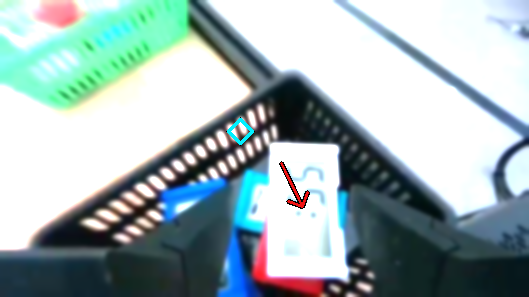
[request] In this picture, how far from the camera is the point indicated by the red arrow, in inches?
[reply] Around 5.0 in.
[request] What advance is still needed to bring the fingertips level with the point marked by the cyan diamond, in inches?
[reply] 2.0 in from the fingertips.
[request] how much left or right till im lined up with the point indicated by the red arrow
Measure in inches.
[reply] Roughly 0.3 in right.
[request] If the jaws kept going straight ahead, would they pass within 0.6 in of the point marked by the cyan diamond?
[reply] no
